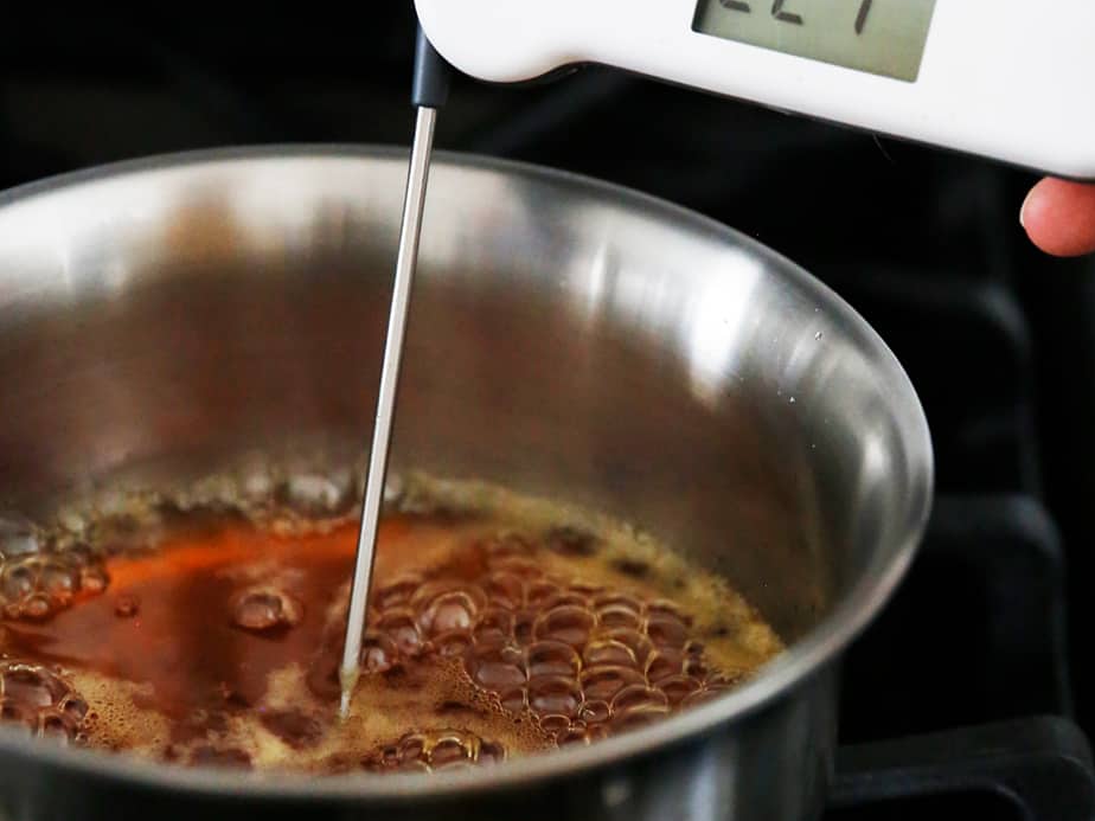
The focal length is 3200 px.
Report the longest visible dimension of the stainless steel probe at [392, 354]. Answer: 11.3 cm.
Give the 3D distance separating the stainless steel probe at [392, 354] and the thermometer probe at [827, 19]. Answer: 9.4 cm.
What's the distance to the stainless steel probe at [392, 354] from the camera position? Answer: 53.3 cm.
